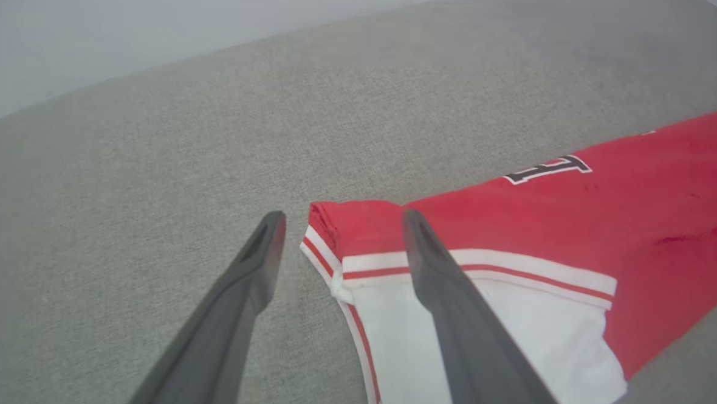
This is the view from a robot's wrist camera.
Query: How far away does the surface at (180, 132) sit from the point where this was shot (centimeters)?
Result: approximately 27.0 centimeters
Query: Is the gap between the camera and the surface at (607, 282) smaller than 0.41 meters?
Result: yep
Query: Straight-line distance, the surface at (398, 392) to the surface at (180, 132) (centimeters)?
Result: approximately 27.2 centimeters
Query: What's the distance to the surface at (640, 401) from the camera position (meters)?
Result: approximately 0.172 meters
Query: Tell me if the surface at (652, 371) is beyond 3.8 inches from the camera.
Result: yep
